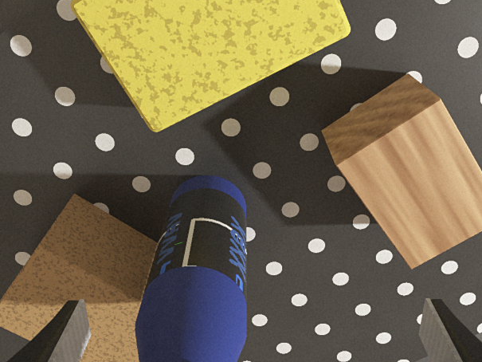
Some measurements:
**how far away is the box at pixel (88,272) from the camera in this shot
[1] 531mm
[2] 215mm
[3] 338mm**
[2]

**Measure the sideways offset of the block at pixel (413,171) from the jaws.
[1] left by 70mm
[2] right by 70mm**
[2]

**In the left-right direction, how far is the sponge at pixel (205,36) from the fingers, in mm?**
left by 20mm

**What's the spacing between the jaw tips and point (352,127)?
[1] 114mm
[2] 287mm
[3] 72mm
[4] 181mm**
[1]

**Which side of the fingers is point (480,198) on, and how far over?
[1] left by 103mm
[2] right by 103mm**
[2]

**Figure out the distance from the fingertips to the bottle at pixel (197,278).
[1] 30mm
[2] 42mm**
[2]

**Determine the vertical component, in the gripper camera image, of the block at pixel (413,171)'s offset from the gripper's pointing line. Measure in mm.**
up by 11mm

